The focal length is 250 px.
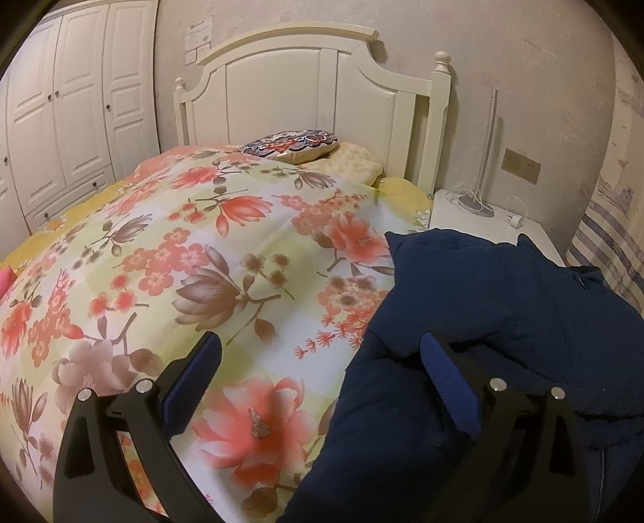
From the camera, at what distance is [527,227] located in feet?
2.288

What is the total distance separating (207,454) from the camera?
4.19 inches

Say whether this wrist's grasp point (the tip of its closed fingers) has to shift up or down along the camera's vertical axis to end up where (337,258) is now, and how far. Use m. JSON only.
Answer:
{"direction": "up", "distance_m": 0.040}

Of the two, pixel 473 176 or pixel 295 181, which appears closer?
pixel 295 181

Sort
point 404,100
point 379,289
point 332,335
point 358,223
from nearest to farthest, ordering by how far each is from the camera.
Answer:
point 332,335
point 379,289
point 358,223
point 404,100

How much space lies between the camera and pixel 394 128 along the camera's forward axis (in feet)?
2.737

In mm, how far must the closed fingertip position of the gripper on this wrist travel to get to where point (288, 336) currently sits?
62

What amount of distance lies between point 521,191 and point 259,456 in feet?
3.735

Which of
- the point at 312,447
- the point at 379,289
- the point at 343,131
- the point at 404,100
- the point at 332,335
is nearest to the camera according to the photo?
the point at 312,447

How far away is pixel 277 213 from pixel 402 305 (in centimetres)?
15.8

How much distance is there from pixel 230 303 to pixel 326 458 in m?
0.126

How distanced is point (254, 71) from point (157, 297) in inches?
48.19

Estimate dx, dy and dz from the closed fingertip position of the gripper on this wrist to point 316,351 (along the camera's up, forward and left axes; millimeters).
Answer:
(-31, 48, 3)

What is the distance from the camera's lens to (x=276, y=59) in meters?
0.826

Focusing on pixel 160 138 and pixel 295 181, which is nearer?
pixel 295 181

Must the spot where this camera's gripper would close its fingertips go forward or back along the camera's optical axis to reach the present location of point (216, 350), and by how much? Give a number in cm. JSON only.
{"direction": "back", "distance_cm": 2.7}

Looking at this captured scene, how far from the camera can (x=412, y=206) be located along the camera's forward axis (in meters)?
0.751

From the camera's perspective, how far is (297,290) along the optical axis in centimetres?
21.1

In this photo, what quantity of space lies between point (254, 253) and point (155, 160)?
129.5 cm

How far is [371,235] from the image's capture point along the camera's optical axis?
0.297 metres

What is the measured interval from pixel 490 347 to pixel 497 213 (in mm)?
870

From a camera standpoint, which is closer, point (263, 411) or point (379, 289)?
point (263, 411)

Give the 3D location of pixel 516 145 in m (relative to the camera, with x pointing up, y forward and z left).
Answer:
(0.458, 0.654, -0.761)

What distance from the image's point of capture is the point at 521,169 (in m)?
0.692

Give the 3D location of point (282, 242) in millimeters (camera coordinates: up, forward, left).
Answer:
(20, 232, 35)

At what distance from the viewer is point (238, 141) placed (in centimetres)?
118.0

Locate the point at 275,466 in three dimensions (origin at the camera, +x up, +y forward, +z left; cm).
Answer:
(-12.0, 10.8, 2.6)
